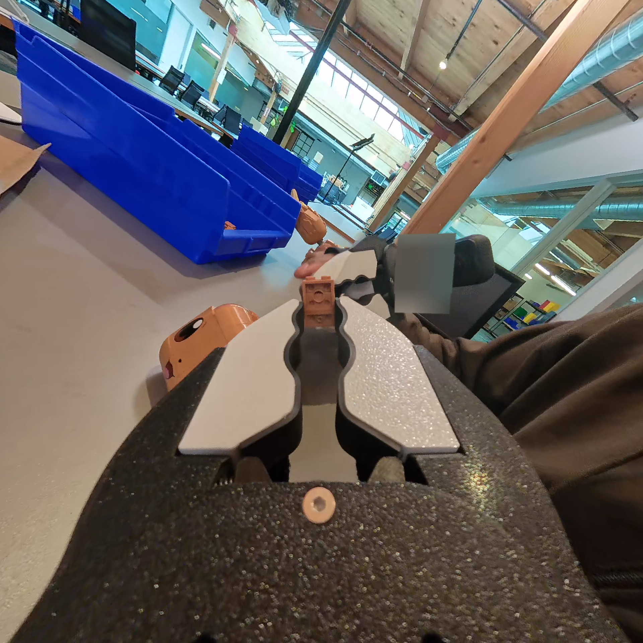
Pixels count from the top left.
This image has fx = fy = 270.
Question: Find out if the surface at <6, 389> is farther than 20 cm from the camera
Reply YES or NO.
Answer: NO.

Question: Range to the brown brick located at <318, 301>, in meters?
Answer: 0.136 m.

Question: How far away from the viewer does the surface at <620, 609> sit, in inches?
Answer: 6.6 in.

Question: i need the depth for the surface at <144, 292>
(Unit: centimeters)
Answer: 22.8 cm.

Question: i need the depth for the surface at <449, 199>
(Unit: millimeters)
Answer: 1661 mm.

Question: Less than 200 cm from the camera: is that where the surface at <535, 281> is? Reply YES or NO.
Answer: NO.

